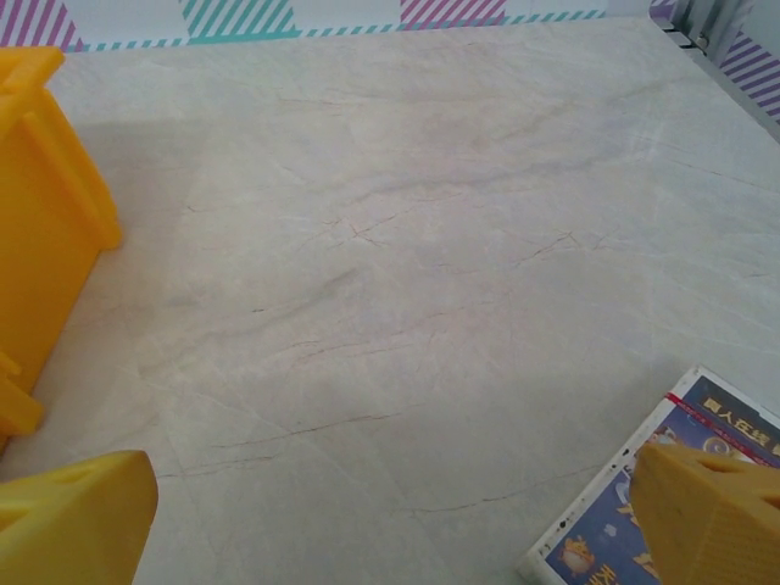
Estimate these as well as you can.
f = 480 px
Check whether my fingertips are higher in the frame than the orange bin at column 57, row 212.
no
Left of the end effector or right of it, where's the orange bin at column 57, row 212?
left
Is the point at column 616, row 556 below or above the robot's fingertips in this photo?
below
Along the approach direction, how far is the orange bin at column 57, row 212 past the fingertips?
0.114 m
